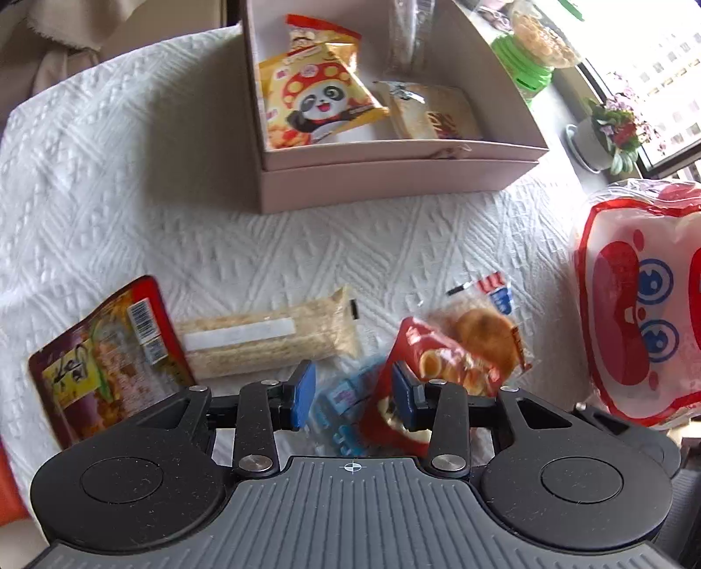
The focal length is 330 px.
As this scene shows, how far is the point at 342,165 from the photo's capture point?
16.3cm

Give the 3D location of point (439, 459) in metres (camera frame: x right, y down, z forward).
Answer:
(0.019, 0.037, 0.063)

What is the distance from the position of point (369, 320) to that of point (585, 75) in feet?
6.564

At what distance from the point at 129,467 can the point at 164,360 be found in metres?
0.114

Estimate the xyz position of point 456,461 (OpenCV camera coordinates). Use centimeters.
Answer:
(2.3, 3.7, 6.1)

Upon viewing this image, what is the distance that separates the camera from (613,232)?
0.672ft

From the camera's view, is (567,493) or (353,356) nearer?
(567,493)

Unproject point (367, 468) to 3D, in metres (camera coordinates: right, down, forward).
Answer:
(0.003, 0.037, 0.060)

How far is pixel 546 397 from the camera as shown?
0.230m

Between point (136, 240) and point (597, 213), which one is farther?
point (597, 213)

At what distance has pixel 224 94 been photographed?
0.682 ft

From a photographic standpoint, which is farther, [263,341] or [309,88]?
[309,88]

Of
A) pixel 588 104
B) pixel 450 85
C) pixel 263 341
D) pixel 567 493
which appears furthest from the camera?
pixel 588 104

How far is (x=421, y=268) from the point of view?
0.220 meters

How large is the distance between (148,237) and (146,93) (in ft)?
0.439

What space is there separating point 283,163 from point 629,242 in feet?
0.851

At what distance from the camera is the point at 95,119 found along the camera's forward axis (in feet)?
0.580

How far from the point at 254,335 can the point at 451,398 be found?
109 mm

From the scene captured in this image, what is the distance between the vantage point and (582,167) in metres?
1.193

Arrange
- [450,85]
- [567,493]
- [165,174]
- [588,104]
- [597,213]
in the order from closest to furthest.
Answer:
[567,493], [165,174], [597,213], [450,85], [588,104]

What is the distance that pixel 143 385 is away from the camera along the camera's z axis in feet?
0.480

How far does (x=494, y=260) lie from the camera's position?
0.239 m

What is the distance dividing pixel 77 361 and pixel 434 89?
13.00 inches
